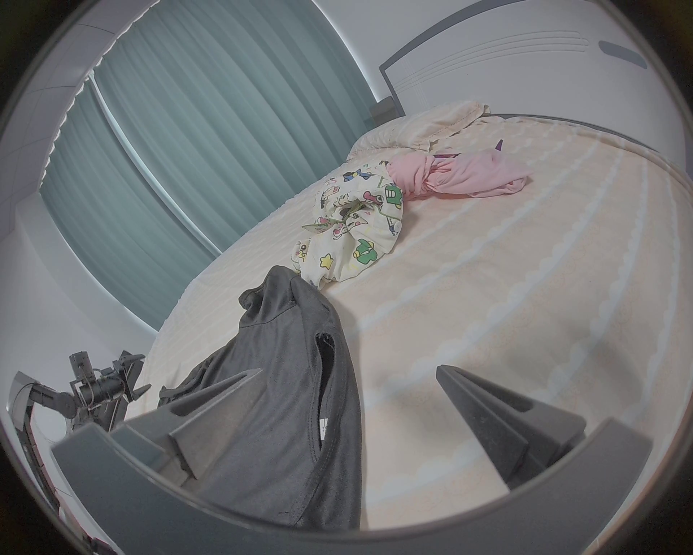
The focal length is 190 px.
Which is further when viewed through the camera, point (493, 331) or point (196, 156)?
point (196, 156)

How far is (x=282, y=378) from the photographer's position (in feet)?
0.677

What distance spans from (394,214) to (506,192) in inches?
7.50

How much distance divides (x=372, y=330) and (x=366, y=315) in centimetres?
2.3

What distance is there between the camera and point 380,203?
10.63 inches

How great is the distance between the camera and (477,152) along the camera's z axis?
0.247m

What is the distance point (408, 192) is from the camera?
1.063 feet

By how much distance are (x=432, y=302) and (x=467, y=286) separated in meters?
0.041

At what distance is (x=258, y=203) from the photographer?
1362 mm

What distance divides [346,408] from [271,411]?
0.101m

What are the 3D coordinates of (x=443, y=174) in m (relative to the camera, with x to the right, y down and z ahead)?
(0.165, -0.174, 0.269)

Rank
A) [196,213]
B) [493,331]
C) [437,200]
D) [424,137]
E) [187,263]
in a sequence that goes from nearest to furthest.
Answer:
[493,331]
[437,200]
[424,137]
[196,213]
[187,263]

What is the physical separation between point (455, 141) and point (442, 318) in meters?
0.610

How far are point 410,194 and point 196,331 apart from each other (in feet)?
2.261

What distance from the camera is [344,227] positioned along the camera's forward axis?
11.63 inches

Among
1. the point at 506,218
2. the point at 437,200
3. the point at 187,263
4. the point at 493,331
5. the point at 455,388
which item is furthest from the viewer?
the point at 187,263

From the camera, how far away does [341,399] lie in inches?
5.92

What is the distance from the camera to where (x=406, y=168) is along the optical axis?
0.294 meters

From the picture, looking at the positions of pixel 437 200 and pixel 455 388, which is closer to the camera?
pixel 455 388

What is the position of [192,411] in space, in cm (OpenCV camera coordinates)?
(-5.1, 4.5, 4.3)

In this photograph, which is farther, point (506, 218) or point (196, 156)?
point (196, 156)

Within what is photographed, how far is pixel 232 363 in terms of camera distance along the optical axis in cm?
26.8

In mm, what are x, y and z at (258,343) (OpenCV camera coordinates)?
(-136, 103, 268)
